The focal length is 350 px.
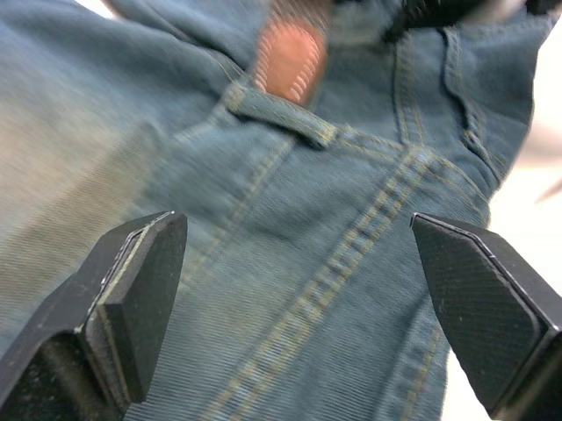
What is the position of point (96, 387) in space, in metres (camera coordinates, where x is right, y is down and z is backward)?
(-0.032, 0.031, -0.059)

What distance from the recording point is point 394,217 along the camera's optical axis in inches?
7.09

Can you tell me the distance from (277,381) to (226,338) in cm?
2.8

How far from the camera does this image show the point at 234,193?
181mm

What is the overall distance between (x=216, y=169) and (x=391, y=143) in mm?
106

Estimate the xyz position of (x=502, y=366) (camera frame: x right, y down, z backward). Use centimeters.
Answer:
(4.2, 2.9, -6.4)

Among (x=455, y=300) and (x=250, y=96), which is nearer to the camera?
(x=455, y=300)

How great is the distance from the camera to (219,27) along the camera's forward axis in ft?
0.829

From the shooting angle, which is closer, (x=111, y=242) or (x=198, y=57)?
(x=111, y=242)

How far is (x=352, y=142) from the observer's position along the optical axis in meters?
0.207

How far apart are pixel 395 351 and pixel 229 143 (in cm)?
13.6

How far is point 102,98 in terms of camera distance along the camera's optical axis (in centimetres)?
22.2

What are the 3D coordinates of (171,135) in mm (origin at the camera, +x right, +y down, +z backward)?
(-64, -44, -206)

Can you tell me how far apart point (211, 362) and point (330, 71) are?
18.9 centimetres

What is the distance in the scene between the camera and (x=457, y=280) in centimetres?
7.9

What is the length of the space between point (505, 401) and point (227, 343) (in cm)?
10.6

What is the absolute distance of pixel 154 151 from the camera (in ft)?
0.656

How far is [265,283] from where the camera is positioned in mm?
161

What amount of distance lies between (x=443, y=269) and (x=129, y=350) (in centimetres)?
7.3

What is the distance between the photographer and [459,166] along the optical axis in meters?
0.207

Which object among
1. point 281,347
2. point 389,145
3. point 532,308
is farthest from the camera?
point 389,145

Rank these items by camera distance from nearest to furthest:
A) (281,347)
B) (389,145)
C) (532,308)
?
(532,308), (281,347), (389,145)

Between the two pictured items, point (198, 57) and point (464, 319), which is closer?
point (464, 319)
